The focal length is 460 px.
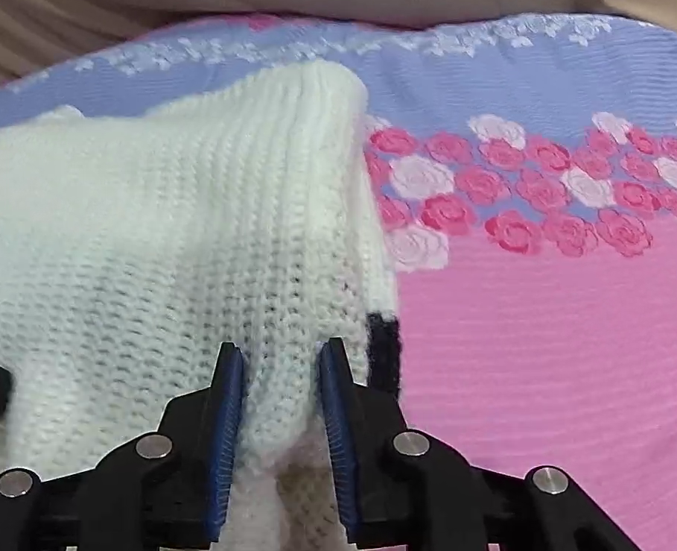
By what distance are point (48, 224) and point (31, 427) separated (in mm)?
77

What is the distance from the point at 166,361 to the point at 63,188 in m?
0.094

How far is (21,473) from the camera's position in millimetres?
61

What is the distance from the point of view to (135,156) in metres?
0.169

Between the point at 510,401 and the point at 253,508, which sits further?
the point at 510,401

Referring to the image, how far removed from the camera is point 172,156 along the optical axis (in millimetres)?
165

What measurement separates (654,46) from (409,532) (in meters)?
0.453

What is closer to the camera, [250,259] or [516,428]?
[250,259]

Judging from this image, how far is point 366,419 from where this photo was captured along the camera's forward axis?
89 millimetres

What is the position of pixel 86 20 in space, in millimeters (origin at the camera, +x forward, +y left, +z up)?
(469, 324, 334)

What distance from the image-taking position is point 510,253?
0.706 ft

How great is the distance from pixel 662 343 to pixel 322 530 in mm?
170

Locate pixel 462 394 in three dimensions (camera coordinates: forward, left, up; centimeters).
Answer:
(16.9, -4.8, -4.6)

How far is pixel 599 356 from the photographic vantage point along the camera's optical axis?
6.83 inches

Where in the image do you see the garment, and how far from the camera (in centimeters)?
[147,252], 14.1 centimeters

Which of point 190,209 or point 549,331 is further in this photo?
point 549,331

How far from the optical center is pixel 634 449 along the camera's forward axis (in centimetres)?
14.2

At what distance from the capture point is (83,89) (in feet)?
1.126
